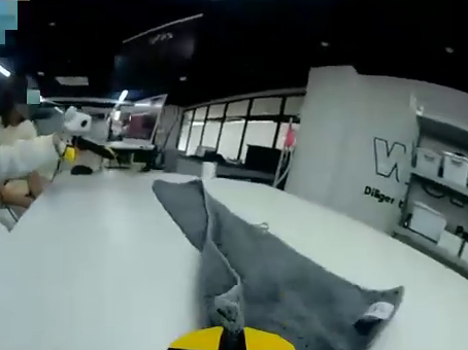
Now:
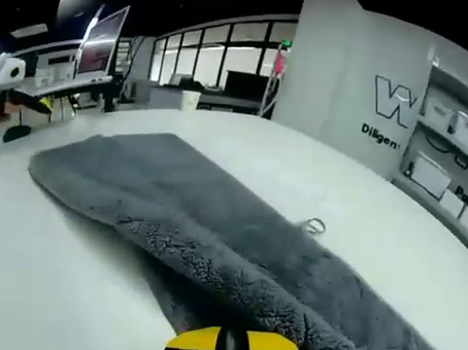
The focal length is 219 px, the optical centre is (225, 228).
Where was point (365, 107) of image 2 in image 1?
[366, 170]
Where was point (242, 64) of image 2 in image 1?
[260, 138]
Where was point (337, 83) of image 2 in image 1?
[340, 151]
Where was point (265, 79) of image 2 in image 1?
[279, 152]
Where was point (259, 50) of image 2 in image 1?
[275, 125]
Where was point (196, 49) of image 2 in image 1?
[220, 123]
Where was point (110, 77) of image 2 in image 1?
[153, 146]
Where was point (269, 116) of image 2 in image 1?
[282, 187]
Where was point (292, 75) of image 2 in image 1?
[300, 146]
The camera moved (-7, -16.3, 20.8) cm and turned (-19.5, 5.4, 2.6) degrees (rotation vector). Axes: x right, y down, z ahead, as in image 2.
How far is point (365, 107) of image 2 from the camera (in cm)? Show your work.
Same point in image 1: (366, 170)
Lens distortion: too large to triangulate
Depth ≈ 176.2 cm
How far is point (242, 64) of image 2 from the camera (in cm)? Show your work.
Same point in image 1: (260, 138)
Lens distortion: too large to triangulate
Depth ≈ 324.0 cm
